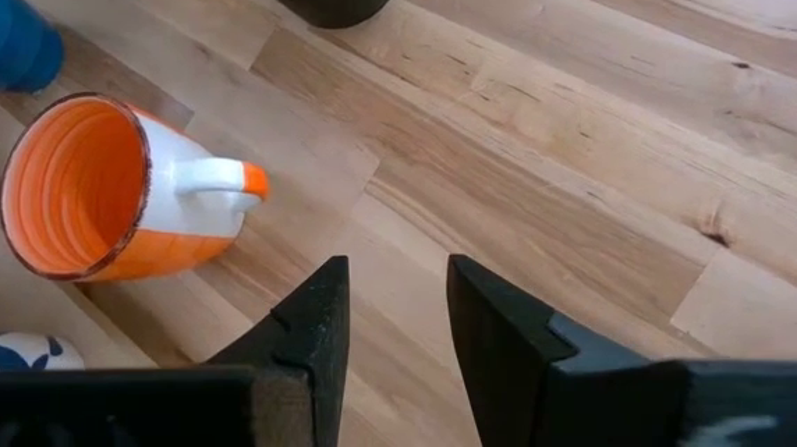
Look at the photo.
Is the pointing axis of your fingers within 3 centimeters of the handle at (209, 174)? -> no
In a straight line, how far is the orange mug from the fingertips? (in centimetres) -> 13.3 centimeters
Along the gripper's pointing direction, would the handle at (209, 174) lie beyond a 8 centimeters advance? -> yes
